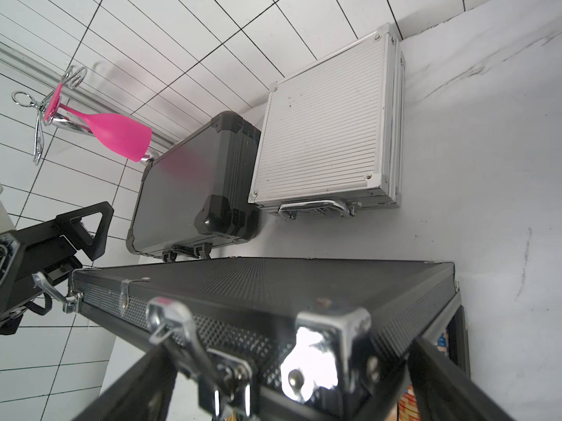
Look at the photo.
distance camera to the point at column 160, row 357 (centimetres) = 8.5
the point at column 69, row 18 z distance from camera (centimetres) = 49.2
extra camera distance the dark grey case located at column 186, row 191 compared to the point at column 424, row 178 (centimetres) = 17.7
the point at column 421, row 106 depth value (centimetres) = 32.6
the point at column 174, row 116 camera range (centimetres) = 71.8
